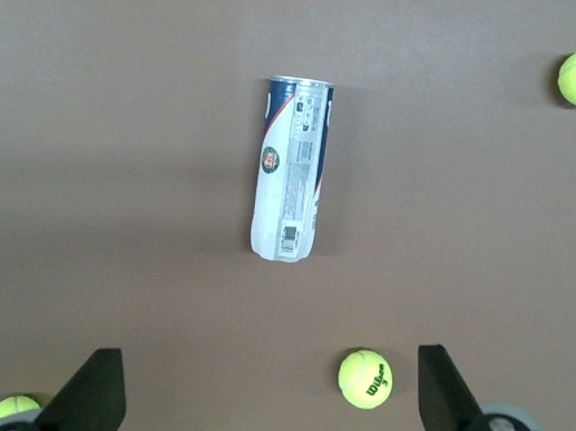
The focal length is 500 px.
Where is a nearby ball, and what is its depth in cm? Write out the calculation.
Position in the image: (365, 378)
Edges: (344, 358), (386, 400)
Size in pixels = sqrt((386 - 344)^2 + (400 - 358)^2) = 59 px
True size: about 7.0 cm
Depth = focal length * true size / size in pixels = 500 * 7.0 / 59 = 59.3 cm
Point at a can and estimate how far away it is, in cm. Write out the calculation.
Position in the image: (294, 168)
Edges: (278, 262), (302, 78)
Size in pixels = sqrt((302 - 278)^2 + (262 - 78)^2) = 186 px
True size: about 20.8 cm
Depth = focal length * true size / size in pixels = 500 * 20.8 / 186 = 55.9 cm
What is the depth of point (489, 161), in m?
0.62
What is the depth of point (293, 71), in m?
0.61
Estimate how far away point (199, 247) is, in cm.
64.3
